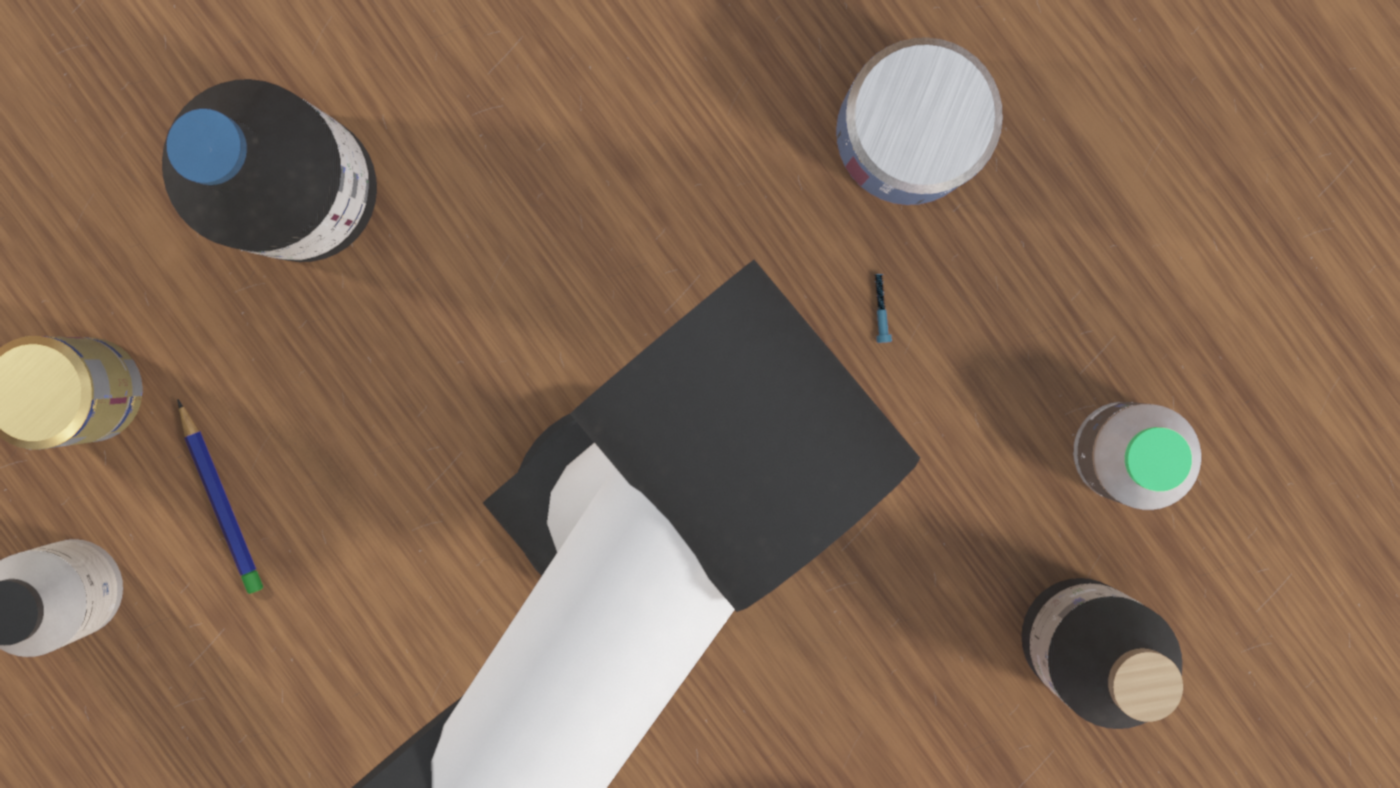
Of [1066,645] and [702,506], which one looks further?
[1066,645]

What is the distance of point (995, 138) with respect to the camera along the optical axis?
140.2cm

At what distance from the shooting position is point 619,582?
967mm

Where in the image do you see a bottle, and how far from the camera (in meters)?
[56, 596], 1.391 meters

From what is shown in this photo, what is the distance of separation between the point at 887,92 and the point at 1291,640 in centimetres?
36.1

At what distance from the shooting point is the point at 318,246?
142.6cm

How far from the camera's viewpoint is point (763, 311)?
936 millimetres

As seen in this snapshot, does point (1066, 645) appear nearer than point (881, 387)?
Yes

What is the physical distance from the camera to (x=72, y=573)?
1413mm

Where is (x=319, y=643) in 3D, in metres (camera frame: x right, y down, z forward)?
(-0.194, 0.127, 1.512)

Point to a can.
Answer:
(919, 121)

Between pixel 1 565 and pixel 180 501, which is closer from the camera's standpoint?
pixel 1 565

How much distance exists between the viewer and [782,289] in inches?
59.45

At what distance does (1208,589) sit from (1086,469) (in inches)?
4.00

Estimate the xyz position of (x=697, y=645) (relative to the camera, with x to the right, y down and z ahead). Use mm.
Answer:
(-1, 84, 988)

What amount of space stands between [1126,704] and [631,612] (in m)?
0.379

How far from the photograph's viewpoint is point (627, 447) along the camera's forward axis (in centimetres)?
93.8

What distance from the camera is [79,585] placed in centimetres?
141.4

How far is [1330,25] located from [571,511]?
52.5cm
